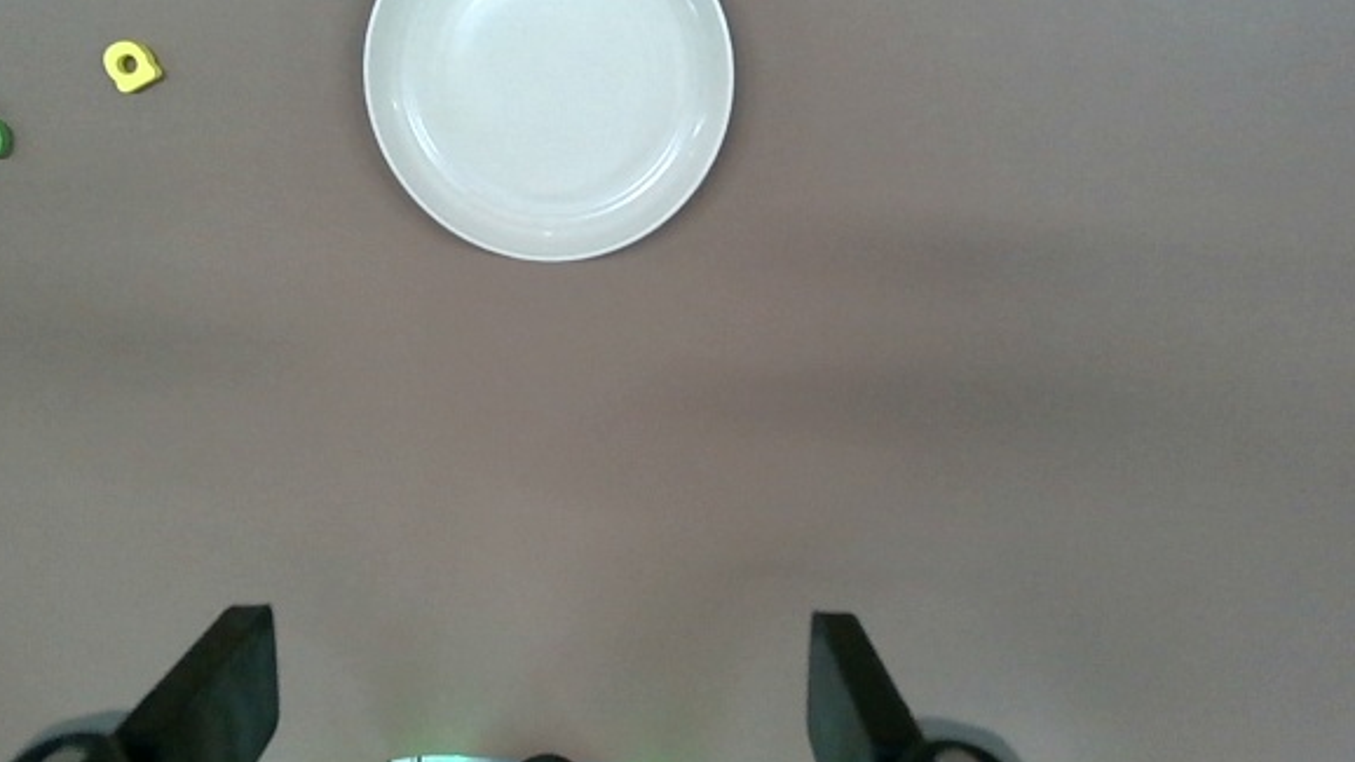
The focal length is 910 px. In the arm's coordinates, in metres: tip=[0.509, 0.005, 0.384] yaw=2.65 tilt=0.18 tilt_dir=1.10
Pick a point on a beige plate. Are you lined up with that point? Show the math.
Beige plate: at (549, 71)
Going straight down, the gripper lands at: (581, 210)
Offset right in the image ≈ -0.016 m
Offset up in the image ≈ 0.078 m
Image right, in the arm's axes = (cos(yaw), sin(yaw)) = (cos(2.65), sin(2.65)) = (-0.882, 0.472)
Image up, in the arm's axes = (-sin(yaw), cos(yaw)) = (-0.472, -0.882)
Move = offset right × image right + offset up × image up = -0.016 × (-0.882, 0.472) + 0.078 × (-0.472, -0.882) = (-0.023, -0.076) m
New position = tip + move = (0.509, 0.005) + (-0.023, -0.076) = (0.486, -0.071) m
Distance to move = √((-0.023)² + (-0.076)²) = 0.079 m
Lined up (within 0.02 m)? 0.079 ≥ 0.02, so no
